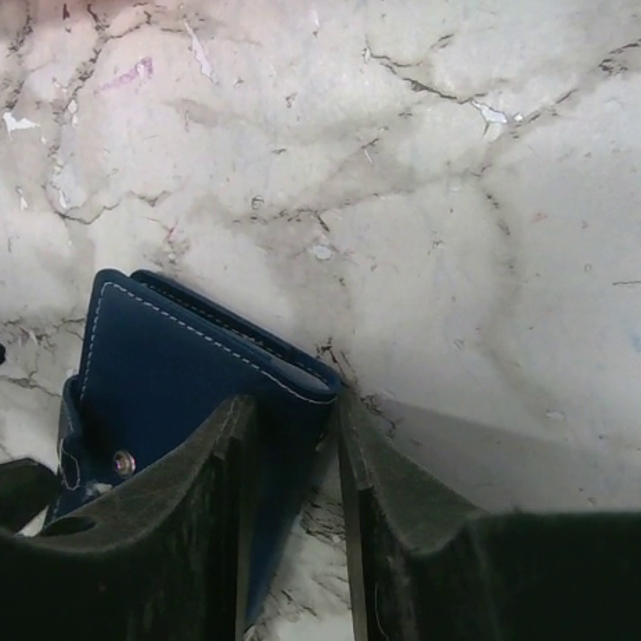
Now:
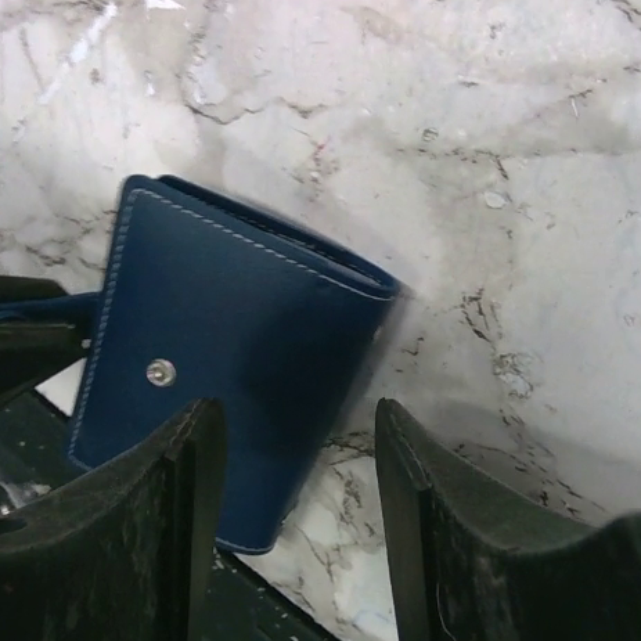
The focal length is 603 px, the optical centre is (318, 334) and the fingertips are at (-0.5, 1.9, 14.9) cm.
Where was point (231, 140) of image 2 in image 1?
[98, 237]
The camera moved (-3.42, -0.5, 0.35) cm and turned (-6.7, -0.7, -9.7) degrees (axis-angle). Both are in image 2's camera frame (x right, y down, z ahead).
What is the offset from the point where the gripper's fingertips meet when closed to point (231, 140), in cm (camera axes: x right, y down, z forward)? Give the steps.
Same point in image 1: (98, 237)
Lens distortion: small
Without the rotation = (98, 237) rotated by (6.7, 0.7, 9.7) degrees = (126, 127)
Parallax in x = 126 − 231 = -105 px
Pixels from centre = 126 − 318 = -192 px
Depth = (focal length × move right − pixels from centre × move ahead) / parallax = (603 × (-3.42) − (-192) × 0.35) / (-105) = (-2062.26 − (-67.2)) / (-105) = -1995.06 / (-105) = 19.0 cm
Right of the camera = (x − centre x) × depth / focal length = (231 − 318) × 19.0 / 603 = -2.7 cm
Down from the camera = (y − centre y) × depth / focal length = (140 − 334) × 19.0 / 603 = -6.1 cm
From the fingertips = (right, down, depth) − fingertips = (-2.7, -6.1, 19.0) − (-0.5, 1.9, 14.9) = (-2.2, -8.0, 4.1) cm
If I closed now, would that point be between the fingertips? no
